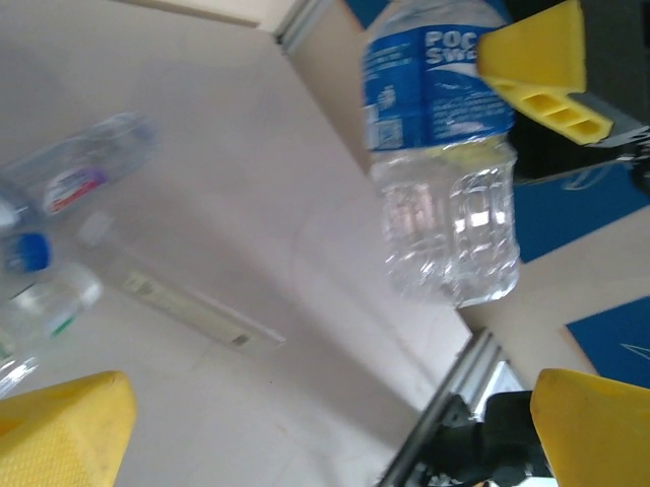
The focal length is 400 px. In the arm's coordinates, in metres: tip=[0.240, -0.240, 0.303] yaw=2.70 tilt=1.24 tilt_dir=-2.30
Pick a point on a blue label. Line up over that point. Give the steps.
Blue label: at (428, 96)
Where the gripper would land: below the picture
Error right in the picture ≈ 0.026 m
Error up in the picture ≈ 0.115 m
Picture right, in the arm's axes = (cos(yaw), sin(yaw)) = (cos(2.70), sin(2.70)) = (-0.904, 0.427)
Picture up, in the arm's axes = (-sin(yaw), cos(yaw)) = (-0.427, -0.904)
Move = error right * picture right + error up * picture up = 0.026 * (-0.904, 0.427) + 0.115 * (-0.427, -0.904) = (-0.073, -0.093) m
New position = tip + move = (0.240, -0.240) + (-0.073, -0.093) = (0.167, -0.333) m
Length of the move = sqrt((-0.073)^2 + (-0.093)^2) = 0.118 m
Lined up to begin with (within 0.02 m)? 0.118 >= 0.02, so no
